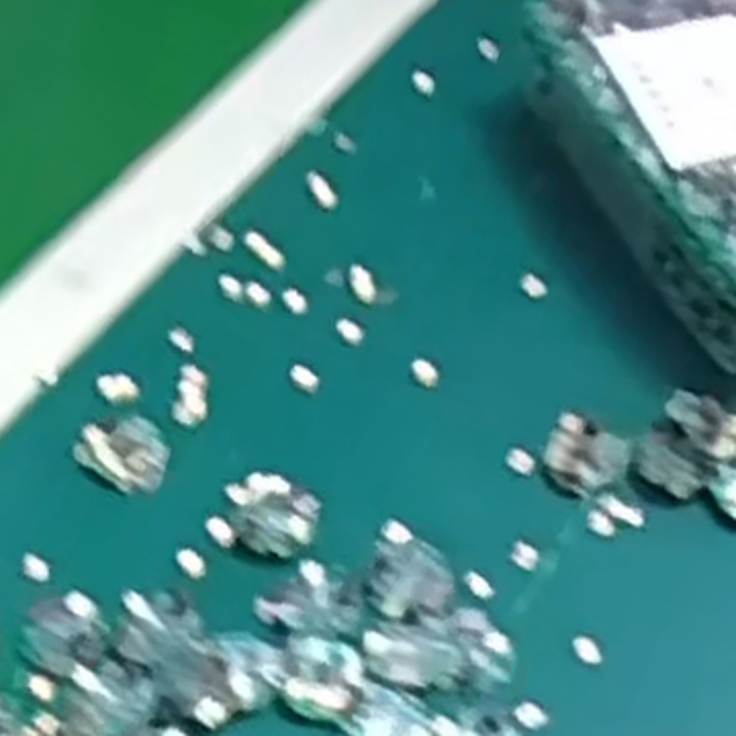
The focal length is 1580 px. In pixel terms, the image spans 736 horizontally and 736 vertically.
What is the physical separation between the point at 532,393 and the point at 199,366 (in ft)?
0.360

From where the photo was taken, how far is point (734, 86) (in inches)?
20.31

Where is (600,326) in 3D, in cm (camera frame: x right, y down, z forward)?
(7.4, -1.3, 51.2)

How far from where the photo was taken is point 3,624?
45.7 cm

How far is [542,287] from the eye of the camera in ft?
1.745

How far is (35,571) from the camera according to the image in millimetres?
470

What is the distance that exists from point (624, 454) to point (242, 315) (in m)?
0.139

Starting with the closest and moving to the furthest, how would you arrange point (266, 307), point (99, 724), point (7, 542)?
1. point (99, 724)
2. point (7, 542)
3. point (266, 307)

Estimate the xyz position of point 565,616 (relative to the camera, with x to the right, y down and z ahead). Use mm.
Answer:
(56, 70, 449)

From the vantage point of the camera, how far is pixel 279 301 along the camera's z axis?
53.5 centimetres

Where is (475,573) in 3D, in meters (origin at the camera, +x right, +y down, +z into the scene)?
(0.031, 0.060, 0.459)

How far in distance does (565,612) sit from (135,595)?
0.123 m

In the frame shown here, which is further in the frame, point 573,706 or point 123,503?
point 123,503

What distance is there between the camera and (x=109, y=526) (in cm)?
48.0

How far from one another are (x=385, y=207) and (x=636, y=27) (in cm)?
10.5

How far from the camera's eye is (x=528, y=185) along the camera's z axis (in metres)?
0.556

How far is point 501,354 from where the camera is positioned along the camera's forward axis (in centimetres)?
51.2

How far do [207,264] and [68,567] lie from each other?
13.0cm

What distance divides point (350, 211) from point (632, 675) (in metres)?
0.202

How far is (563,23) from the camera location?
549 mm

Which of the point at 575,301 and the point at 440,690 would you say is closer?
the point at 440,690

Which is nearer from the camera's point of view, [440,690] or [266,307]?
[440,690]

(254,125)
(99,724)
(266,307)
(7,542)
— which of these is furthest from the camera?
(254,125)
